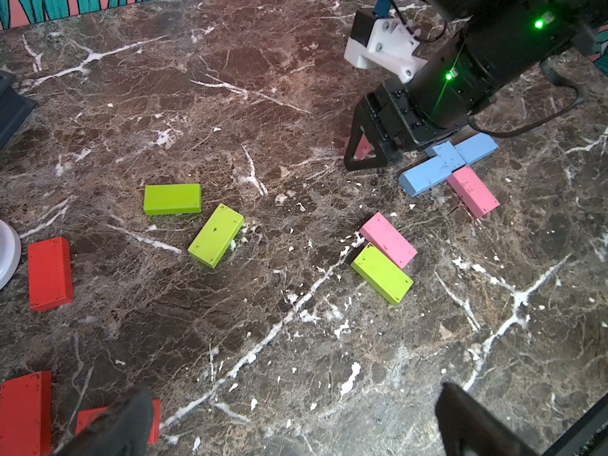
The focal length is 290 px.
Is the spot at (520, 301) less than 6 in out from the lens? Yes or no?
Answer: no
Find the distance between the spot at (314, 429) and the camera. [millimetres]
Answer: 264 mm
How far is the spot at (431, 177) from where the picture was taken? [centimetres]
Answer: 37.6 cm
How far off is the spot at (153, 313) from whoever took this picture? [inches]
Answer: 11.1 in
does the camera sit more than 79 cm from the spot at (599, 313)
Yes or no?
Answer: no
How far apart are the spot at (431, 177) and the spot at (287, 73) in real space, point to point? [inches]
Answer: 9.6 in
